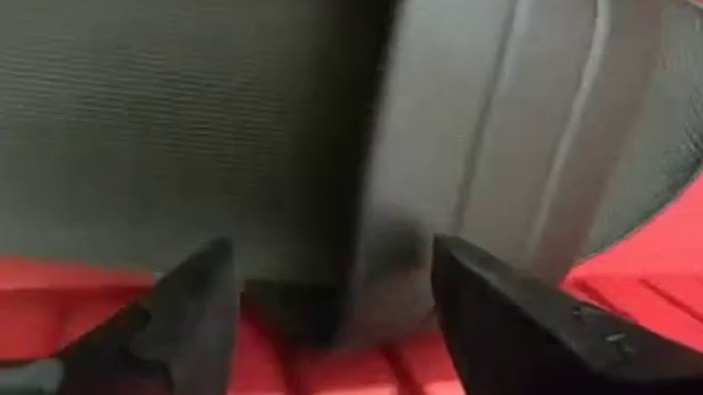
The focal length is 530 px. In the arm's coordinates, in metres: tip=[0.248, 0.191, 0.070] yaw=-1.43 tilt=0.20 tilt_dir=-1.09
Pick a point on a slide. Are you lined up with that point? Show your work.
Slide: pixel (250, 106)
Going straight down, the gripper lands at: (302, 196)
Offset right in the picture: about -0.013 m
Offset up in the picture: about 0.024 m
Picture right, in the arm's axes = (cos(yaw), sin(yaw)) = (cos(-1.43), sin(-1.43)) = (0.140, -0.990)
Picture up, in the arm's axes = (-sin(yaw), cos(yaw)) = (0.990, 0.140)
Move = offset right * picture right + offset up * picture up = -0.013 * (0.140, -0.990) + 0.024 * (0.990, 0.140) = (0.022, 0.016) m
New position = tip + move = (0.248, 0.191) + (0.022, 0.016) = (0.270, 0.207) m
Length of the move = sqrt(0.022^2 + 0.016^2) = 0.027 m
Lined up (within 0.02 m)? 0.027 >= 0.02, so no
